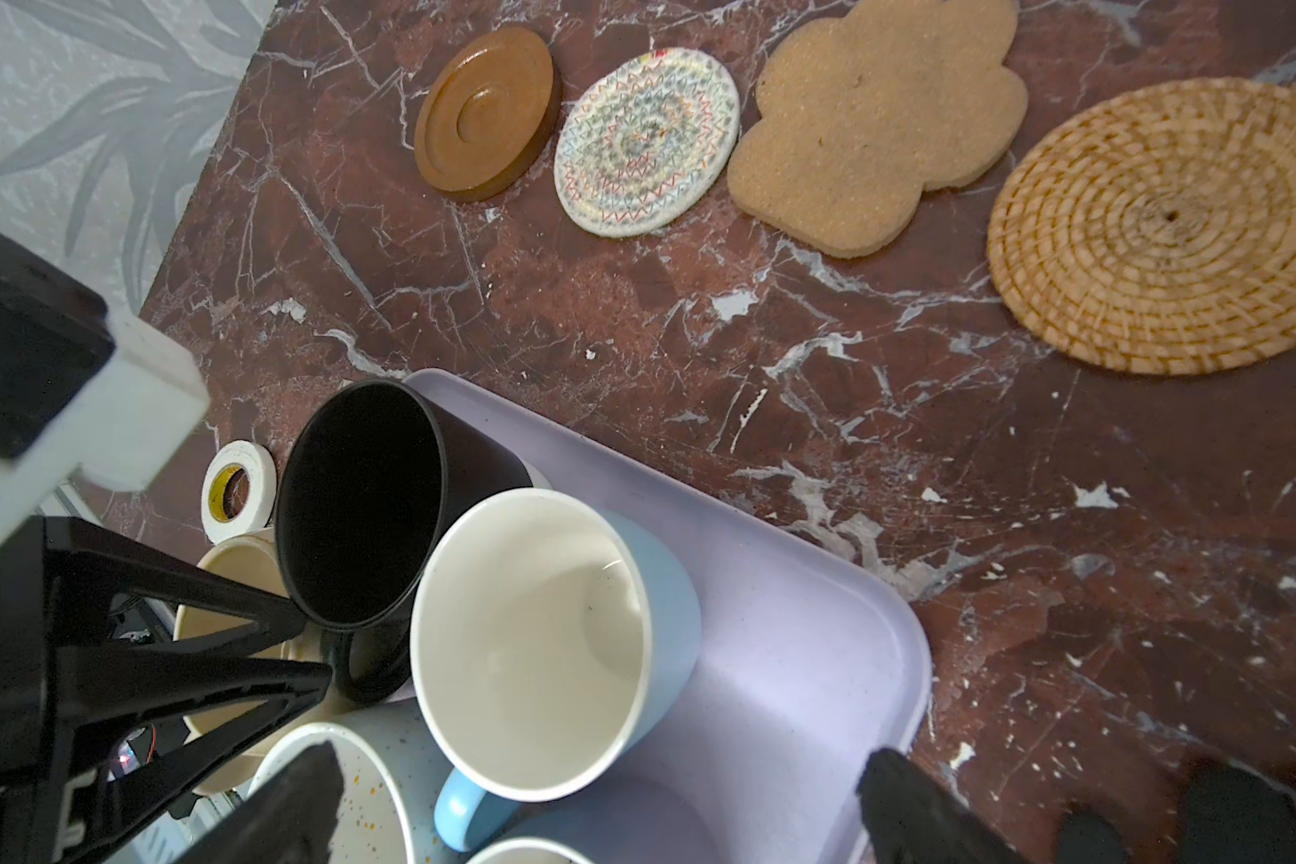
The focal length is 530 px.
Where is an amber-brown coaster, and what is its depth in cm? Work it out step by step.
Location: (1174, 222)
Edge pixels: (1173, 82), (1173, 374)
Size in the image = 374 - 82 = 292 px
True size ~ 10.6 cm
Depth = focal length * true size / size in the image = 530 * 10.6 / 292 = 19.2 cm
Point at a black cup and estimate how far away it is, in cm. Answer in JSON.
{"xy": [391, 464], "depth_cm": 24.5}
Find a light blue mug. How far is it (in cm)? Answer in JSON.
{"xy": [557, 604], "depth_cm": 22.1}
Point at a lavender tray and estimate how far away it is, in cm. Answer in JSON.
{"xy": [811, 682], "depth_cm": 21.4}
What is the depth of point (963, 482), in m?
0.207
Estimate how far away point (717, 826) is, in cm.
21.9
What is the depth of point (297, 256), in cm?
41.9
